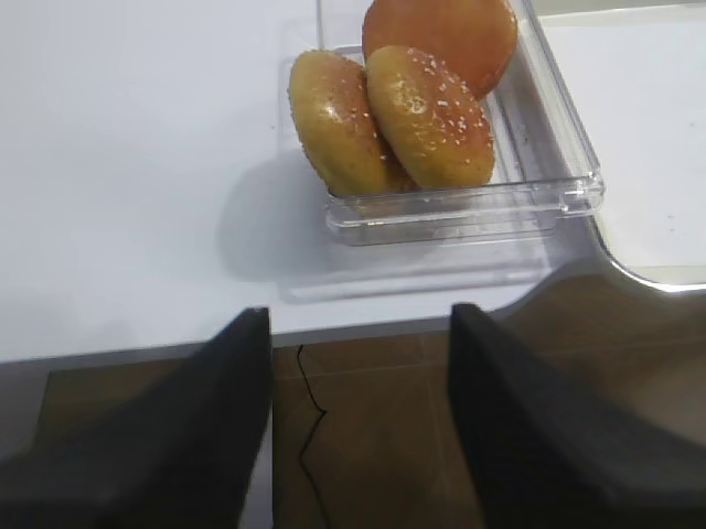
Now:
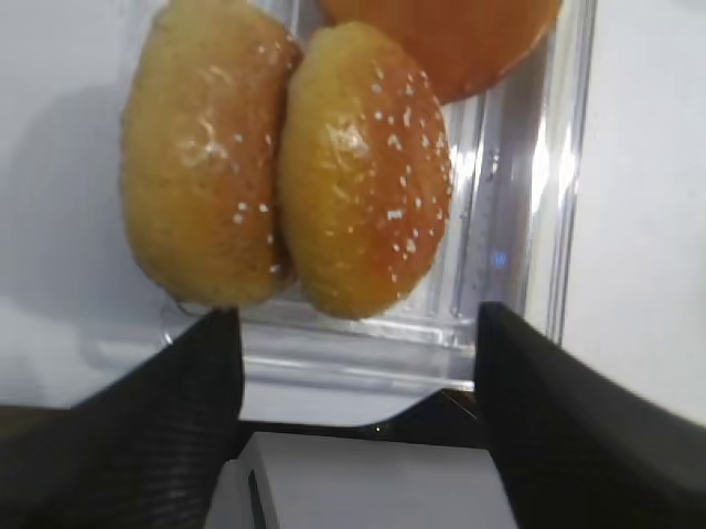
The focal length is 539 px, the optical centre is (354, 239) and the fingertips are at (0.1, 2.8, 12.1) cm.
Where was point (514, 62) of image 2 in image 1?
[503, 62]
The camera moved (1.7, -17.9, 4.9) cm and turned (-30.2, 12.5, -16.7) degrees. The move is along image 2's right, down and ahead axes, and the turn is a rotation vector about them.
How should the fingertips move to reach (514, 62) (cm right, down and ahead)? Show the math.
In image 1: (503, 62)
Lens distortion: small
With the camera's turn undone = (503, 62) rotated by (30.2, -12.5, 16.7) degrees = (520, -276)
Disparity in y = -276 - 62 = -338 px
Pixels from centre = -276 - 239 = -515 px
Depth = (focal length * move down - pixels from centre * move ahead) / disparity = (539 * (-17.9) - (-515) * 4.9) / (-338) = (-9648.1 - (-2523.5)) / (-338) = -7124.6 / (-338) = 21.1 cm
Right of the camera = (x - centre x) * depth / focal length = (514 - 354) * 21.1 / 539 = 6.3 cm
Down from the camera = (y - centre y) * depth / focal length = (62 - 239) * 21.1 / 539 = -6.9 cm
Offset = (right, down, depth) - fingertips = (6.3, -6.9, 21.1) - (0.1, 2.8, 12.1) = (6.2, -9.7, 9.0) cm
Between the fingers? no
